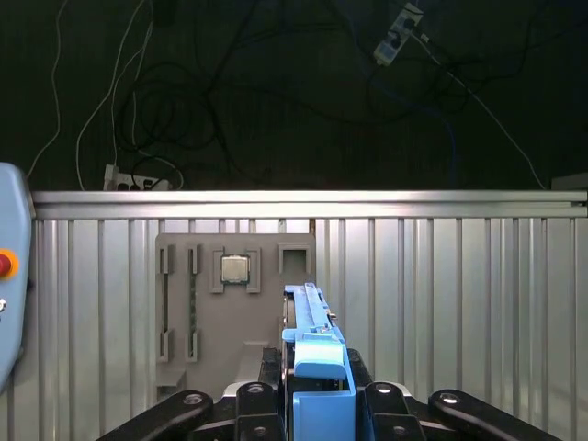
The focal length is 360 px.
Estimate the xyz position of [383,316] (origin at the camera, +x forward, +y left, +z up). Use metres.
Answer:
(0.485, -0.120, -0.122)

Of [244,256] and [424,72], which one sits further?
[424,72]

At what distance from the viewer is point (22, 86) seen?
1.298 metres

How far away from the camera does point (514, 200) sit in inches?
19.33

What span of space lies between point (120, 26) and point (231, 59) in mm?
420

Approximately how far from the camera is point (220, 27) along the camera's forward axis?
51.31 inches

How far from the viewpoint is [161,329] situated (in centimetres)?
45.8

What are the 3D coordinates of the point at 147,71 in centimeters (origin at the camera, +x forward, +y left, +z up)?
(130.4, 53.0, 55.8)

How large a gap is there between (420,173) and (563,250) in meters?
0.875

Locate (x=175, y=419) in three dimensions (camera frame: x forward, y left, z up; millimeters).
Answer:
(97, 32, -52)

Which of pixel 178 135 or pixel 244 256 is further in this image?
pixel 178 135

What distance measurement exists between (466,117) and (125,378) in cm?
135.9

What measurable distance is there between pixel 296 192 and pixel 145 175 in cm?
99.7

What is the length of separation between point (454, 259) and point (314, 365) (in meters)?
0.420

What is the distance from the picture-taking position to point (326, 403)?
11.8cm

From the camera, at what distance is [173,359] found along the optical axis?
1.529 feet

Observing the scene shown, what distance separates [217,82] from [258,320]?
3.537 ft

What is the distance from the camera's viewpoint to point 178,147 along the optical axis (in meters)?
1.310

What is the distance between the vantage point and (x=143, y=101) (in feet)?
4.284

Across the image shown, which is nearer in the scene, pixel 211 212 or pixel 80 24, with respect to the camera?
pixel 211 212

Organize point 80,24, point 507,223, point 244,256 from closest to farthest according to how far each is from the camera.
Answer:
point 244,256, point 507,223, point 80,24

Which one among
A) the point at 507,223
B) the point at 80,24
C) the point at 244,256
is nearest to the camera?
the point at 244,256

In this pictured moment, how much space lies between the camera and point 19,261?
43.8 cm
